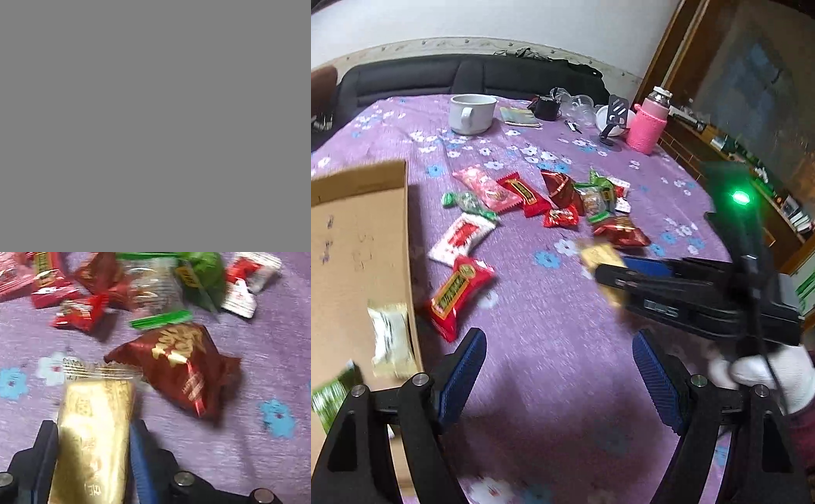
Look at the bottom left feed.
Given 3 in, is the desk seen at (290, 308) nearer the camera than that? No.
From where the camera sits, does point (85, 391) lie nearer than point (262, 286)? Yes.
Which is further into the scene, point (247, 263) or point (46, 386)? Point (247, 263).
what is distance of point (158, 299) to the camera 6.1 in.
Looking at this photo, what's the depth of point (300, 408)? 5.7 in.
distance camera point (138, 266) 6.0 in.
